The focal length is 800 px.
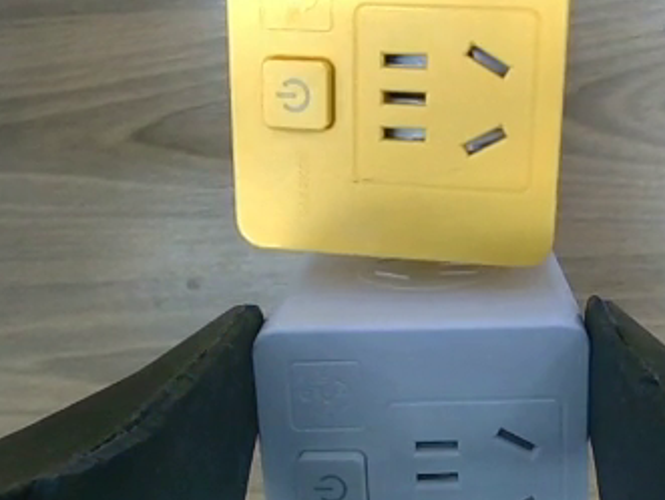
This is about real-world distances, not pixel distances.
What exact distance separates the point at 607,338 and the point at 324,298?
0.170ft

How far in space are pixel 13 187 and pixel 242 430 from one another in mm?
161

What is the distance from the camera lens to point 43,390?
0.936ft

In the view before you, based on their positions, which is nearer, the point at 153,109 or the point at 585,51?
the point at 585,51

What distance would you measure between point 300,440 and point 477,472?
1.23 inches

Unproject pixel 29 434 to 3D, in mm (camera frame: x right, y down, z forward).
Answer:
(-34, 21, 98)

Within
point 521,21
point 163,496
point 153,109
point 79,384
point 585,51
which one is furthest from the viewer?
point 79,384

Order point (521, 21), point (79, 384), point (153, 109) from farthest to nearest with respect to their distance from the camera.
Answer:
point (79, 384) > point (153, 109) > point (521, 21)

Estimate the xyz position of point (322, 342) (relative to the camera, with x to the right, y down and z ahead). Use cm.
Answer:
(-0.1, 1.5, 13.6)

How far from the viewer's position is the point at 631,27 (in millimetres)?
199

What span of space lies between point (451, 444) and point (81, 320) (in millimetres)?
169

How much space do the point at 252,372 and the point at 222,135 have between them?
11.5cm

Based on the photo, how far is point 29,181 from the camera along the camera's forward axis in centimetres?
26.2

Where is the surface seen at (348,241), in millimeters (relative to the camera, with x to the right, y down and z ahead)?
(3, -2, 144)

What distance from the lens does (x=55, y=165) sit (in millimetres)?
258

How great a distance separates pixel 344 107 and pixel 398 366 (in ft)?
0.15

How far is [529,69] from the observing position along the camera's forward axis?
127mm

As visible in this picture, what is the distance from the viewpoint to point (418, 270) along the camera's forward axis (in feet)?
0.51

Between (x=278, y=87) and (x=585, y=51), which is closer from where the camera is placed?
(x=278, y=87)

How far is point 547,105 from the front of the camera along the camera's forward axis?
0.420ft

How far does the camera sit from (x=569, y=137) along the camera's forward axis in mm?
212

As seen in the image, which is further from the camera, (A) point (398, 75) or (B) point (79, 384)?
(B) point (79, 384)

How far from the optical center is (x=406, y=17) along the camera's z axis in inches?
5.10
